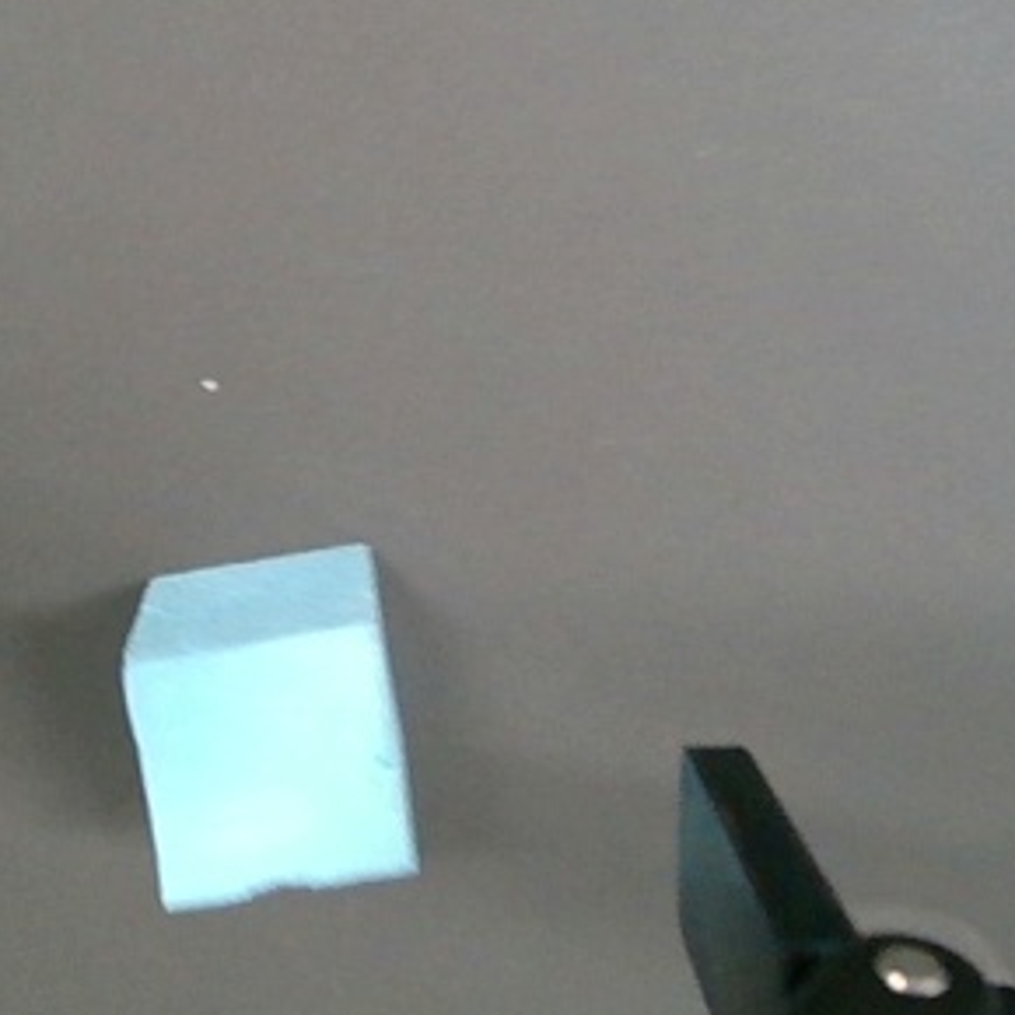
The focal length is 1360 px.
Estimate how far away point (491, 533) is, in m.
0.365
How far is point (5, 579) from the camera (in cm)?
36.4
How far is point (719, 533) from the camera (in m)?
0.366
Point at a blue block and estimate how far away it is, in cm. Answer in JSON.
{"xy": [260, 705], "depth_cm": 29.6}
